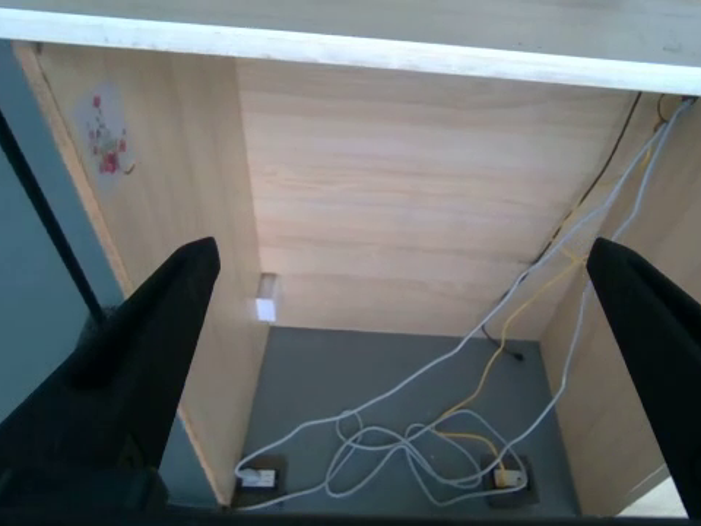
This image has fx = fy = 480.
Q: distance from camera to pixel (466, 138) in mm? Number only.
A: 905
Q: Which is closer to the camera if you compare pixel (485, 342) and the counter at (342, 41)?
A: counter at (342, 41)
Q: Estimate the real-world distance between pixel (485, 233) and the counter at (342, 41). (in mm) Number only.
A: 859
